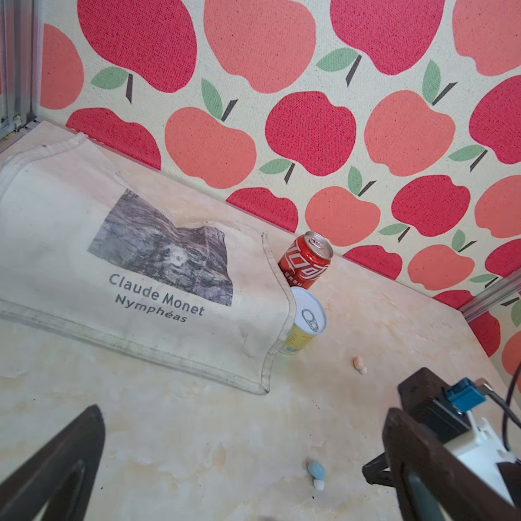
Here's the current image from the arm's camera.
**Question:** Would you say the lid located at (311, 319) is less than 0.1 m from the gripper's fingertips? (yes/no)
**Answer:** No

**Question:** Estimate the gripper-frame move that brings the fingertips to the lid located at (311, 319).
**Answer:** 0.098 m to the right; 0.179 m down; 0.273 m forward

